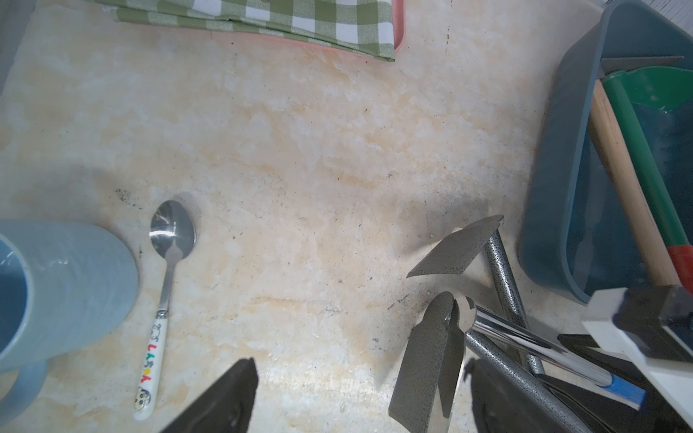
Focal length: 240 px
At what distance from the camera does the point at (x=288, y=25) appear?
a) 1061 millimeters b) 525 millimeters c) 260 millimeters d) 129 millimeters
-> c)
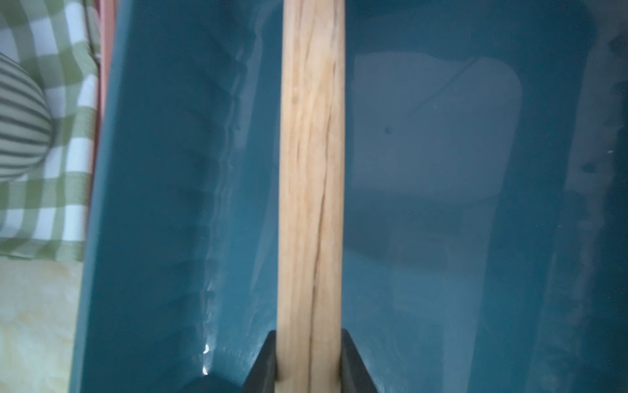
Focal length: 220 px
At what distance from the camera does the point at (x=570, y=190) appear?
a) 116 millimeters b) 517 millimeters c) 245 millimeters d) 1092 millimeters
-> a)
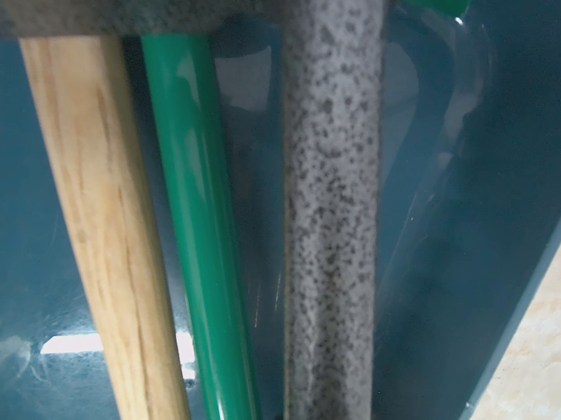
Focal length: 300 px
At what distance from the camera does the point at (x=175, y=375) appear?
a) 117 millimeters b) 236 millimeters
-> a)
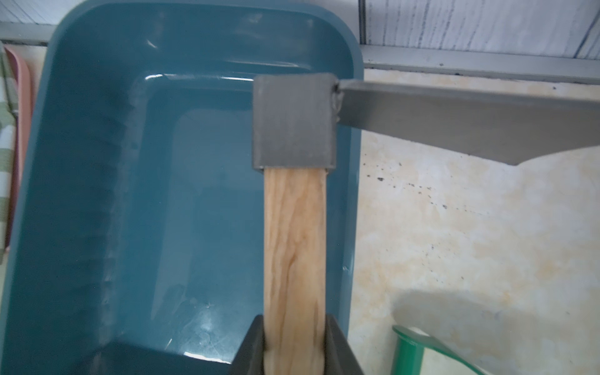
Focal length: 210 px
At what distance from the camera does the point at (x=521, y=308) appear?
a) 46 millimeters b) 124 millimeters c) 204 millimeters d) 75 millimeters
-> c)
